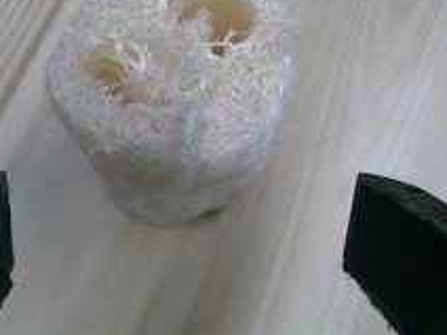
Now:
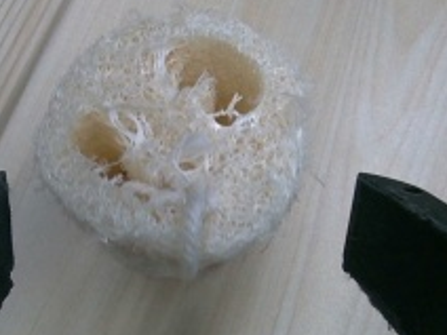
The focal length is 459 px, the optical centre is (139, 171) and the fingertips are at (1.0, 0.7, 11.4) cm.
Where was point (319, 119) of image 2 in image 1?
[315, 83]
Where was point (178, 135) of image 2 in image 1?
[177, 62]
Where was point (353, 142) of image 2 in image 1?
[347, 105]
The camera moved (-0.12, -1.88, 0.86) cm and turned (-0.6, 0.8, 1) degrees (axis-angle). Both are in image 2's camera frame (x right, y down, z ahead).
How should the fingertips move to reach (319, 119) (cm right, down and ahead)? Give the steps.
Same point in image 1: (315, 83)
Lens distortion: small
Corrected for the turn = (315, 83) rotated by (0.6, -0.8, -1) degrees = (306, 75)
Shift in y = 75 - 119 = -44 px
Pixels from centre = 75 - 171 = -96 px
Depth = (focal length × move down - pixels from centre × move ahead) / shift = (459 × (-1.88) - (-96) × 0.86) / (-44) = (-862.92 - (-82.56)) / (-44) = -780.36 / (-44) = 17.7 cm
Right of the camera = (x - centre x) × depth / focal length = (319 - 139) × 17.7 / 459 = 6.9 cm
Down from the camera = (y - centre y) × depth / focal length = (119 - 171) × 17.7 / 459 = -2.0 cm
Offset = (right, down, depth) - fingertips = (6.9, -2.0, 17.7) - (1.0, 0.7, 11.4) = (5.9, -2.7, 6.3) cm
Between the fingers? no
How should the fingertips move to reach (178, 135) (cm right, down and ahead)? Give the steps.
Same point in image 1: (177, 62)
Lens distortion: small
Corrected for the turn = (177, 62) rotated by (0.6, -0.8, -1) degrees = (169, 56)
Shift in y = 56 - 135 = -79 px
Pixels from centre = 56 - 171 = -115 px
Depth = (focal length × move down - pixels from centre × move ahead) / shift = (459 × (-1.88) - (-115) × 0.86) / (-79) = (-862.92 - (-98.9)) / (-79) = -764.02 / (-79) = 9.7 cm
Right of the camera = (x - centre x) × depth / focal length = (178 - 139) × 9.7 / 459 = 0.8 cm
Down from the camera = (y - centre y) × depth / focal length = (135 - 171) × 9.7 / 459 = -0.8 cm
Offset = (right, down, depth) - fingertips = (0.8, -0.8, 9.7) - (1.0, 0.7, 11.4) = (-0.2, -1.5, -1.7) cm
Between the fingers? no
